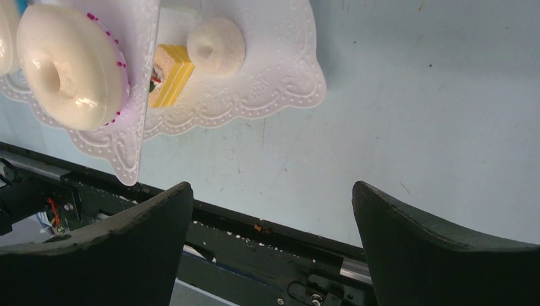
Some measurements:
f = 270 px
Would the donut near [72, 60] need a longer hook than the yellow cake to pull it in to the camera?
No.
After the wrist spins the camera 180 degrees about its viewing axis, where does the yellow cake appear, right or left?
Right.
